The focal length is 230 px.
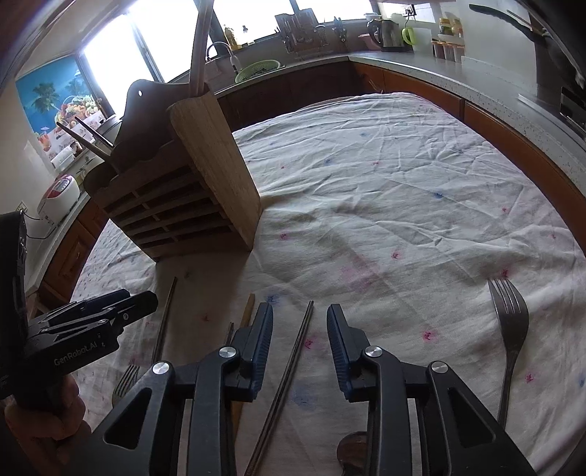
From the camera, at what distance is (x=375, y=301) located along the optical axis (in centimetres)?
13.8

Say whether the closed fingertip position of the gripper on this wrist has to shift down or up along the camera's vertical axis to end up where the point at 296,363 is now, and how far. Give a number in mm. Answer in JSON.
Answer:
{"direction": "down", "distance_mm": 33}

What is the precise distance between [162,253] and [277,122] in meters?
0.318

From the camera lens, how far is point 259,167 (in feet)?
0.965

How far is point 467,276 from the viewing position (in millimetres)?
125

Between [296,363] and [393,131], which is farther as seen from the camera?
[393,131]

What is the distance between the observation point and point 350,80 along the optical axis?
93.6 centimetres

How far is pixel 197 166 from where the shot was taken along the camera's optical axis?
133 millimetres

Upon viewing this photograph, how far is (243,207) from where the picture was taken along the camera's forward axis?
0.633 ft

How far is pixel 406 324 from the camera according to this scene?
0.402ft

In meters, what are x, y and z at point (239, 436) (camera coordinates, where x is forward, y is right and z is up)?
(0.104, -0.037, -0.117)

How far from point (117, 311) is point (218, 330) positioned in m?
0.080

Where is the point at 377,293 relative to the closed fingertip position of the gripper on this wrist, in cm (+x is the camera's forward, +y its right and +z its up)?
(1.2, 5.1, 0.9)

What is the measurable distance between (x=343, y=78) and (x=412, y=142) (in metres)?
1.058

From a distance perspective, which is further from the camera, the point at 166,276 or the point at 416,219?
the point at 166,276

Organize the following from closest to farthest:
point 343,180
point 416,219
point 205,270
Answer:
1. point 416,219
2. point 205,270
3. point 343,180

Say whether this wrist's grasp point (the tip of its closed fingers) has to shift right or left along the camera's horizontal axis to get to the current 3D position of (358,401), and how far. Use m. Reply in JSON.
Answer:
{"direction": "right", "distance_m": 0.021}

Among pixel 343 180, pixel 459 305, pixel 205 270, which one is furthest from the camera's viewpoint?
pixel 343 180

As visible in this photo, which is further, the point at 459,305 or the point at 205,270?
the point at 205,270

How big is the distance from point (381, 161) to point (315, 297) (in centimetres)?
17.1

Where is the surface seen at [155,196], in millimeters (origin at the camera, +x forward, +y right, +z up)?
(153, -116, 44)

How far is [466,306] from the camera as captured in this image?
11.4 centimetres

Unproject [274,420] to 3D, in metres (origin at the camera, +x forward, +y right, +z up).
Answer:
(0.108, -0.014, -0.102)

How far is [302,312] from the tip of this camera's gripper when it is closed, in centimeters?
2.1

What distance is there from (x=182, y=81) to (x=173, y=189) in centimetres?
192.3

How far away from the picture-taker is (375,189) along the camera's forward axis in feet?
0.659
